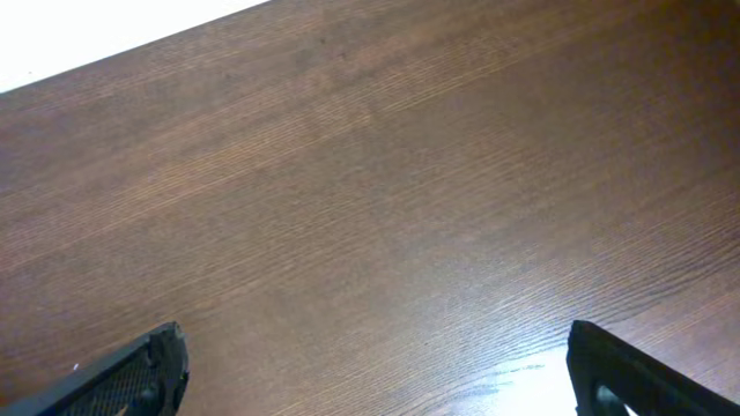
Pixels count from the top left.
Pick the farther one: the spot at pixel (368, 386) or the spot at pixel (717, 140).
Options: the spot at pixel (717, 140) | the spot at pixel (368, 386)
the spot at pixel (717, 140)
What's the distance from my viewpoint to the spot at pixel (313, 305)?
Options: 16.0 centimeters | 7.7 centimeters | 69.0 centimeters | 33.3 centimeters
33.3 centimeters
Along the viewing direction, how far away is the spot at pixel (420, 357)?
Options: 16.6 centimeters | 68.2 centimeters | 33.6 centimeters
33.6 centimeters
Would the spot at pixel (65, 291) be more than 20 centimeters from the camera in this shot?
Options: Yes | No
Yes
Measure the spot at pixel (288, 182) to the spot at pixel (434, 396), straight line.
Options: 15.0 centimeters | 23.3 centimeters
23.3 centimeters
